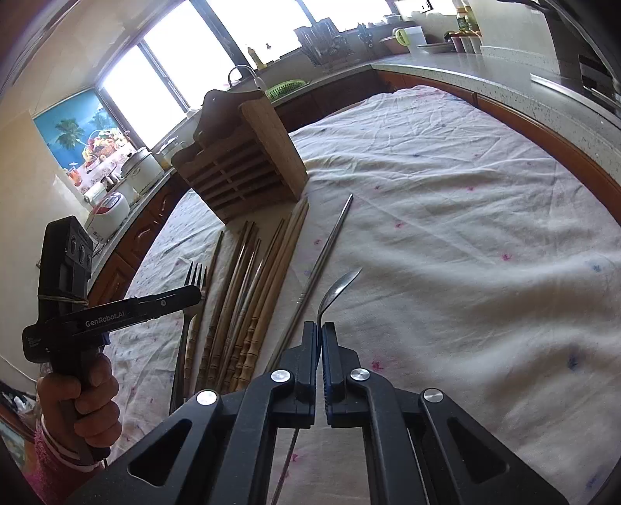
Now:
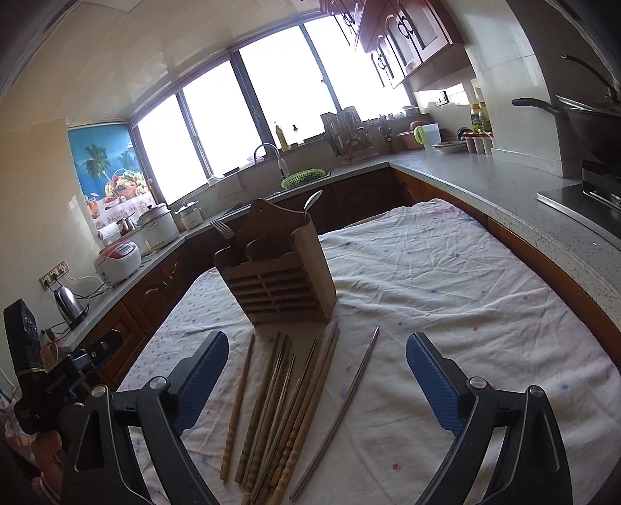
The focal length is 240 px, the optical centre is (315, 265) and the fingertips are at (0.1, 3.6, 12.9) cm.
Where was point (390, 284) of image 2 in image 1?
[366, 154]
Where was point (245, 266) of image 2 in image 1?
[201, 155]
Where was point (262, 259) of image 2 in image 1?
[214, 141]
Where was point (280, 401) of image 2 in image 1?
[241, 291]
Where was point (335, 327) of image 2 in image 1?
[304, 203]
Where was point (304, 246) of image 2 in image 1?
[256, 117]
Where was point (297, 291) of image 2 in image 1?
[257, 169]
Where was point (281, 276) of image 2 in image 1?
[236, 155]
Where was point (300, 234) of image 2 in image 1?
[249, 106]
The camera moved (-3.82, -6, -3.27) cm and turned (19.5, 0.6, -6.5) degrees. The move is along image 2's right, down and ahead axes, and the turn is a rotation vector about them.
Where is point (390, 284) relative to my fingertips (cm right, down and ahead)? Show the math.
In image 1: (366, 154)
Lens distortion: too large to triangulate
Depth ≈ 33.5 cm
Right of the camera ≈ 10.9 cm
Down from the camera ≈ 2.8 cm
Offset = (right, down, depth) − fingertips = (10.9, 2.8, 33.5) − (0.1, 3.6, 12.9) = (10.8, -0.8, 20.6) cm
Is that point where the fingertips would close? no
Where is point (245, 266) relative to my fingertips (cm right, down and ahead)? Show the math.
In image 1: (201, 155)
Lens distortion: too large to triangulate
Depth ≈ 30.6 cm
Right of the camera ≈ -9.2 cm
Down from the camera ≈ 0.1 cm
Offset = (right, down, depth) − fingertips = (-9.2, 0.1, 30.6) − (0.1, 3.6, 12.9) = (-9.3, -3.5, 17.7) cm
Is that point where the fingertips would close? no
